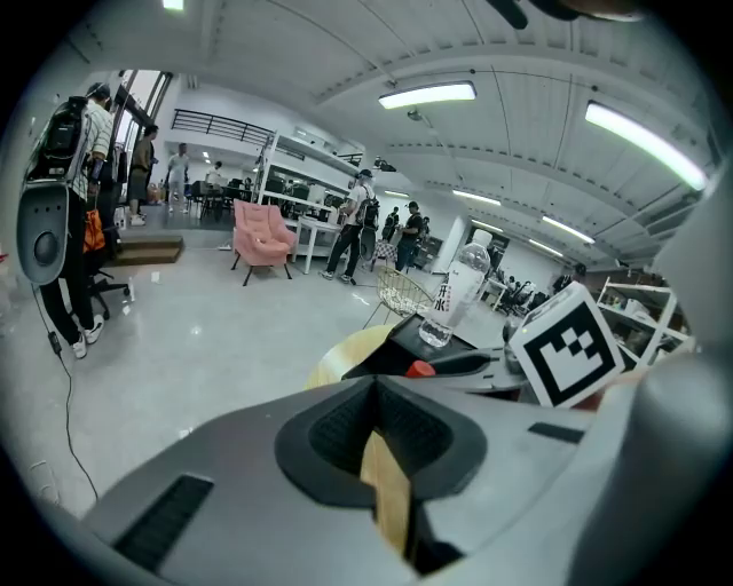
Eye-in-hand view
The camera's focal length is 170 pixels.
Locate any box and estimate the distance from the camera (m). Format: JSON
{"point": [384, 357], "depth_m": 0.31}

What is the depth value of the red cap in m? Format: JSON
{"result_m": 0.19}

